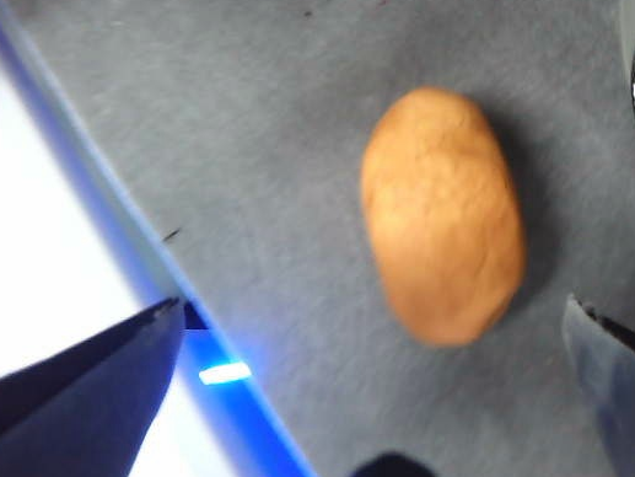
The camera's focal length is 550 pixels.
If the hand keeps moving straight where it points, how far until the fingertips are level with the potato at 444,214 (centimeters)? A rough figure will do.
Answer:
About 6 centimeters.
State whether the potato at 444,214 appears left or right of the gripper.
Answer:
Pretty sure it's right.
